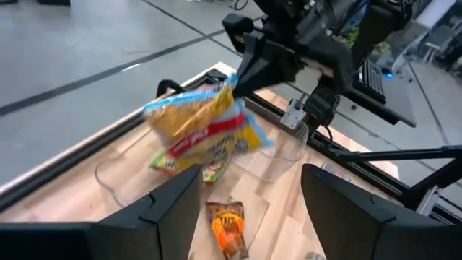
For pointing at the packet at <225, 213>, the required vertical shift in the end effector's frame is down.
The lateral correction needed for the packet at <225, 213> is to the left.
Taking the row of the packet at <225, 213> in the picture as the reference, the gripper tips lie above it.
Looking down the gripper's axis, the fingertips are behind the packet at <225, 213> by 28.9 cm.
